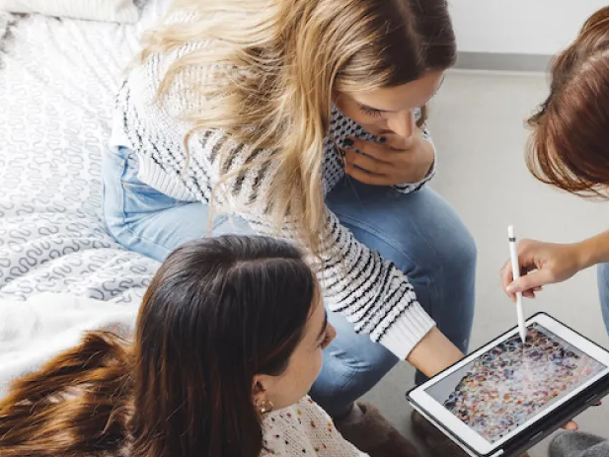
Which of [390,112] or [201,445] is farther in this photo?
[390,112]

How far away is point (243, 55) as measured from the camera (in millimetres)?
1263

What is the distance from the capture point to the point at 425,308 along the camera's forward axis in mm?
1624

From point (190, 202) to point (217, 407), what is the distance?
0.60 metres

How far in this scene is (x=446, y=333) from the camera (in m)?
1.67

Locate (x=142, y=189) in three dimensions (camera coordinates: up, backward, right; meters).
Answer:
(0.05, -1.53, -0.23)

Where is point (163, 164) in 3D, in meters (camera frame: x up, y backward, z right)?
(0.08, -1.42, -0.18)

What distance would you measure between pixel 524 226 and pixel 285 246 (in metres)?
1.25

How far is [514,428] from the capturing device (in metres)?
1.18

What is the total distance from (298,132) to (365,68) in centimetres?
11

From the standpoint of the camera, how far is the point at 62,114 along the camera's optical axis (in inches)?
72.1

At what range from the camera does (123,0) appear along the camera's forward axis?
2.12 meters

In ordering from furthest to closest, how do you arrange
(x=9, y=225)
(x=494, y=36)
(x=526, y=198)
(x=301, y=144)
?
(x=494, y=36) > (x=526, y=198) > (x=9, y=225) > (x=301, y=144)

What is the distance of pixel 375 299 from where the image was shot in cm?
138

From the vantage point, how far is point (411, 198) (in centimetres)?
163

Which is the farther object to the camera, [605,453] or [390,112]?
[605,453]

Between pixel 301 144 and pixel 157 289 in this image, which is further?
pixel 301 144

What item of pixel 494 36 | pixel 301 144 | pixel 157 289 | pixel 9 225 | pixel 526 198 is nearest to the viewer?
pixel 157 289

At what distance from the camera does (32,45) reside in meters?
2.06

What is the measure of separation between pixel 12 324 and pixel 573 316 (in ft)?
3.67

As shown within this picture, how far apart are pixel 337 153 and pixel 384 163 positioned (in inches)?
3.0

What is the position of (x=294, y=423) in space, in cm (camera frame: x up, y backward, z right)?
(-22, -115, -1)

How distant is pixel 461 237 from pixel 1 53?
3.15ft
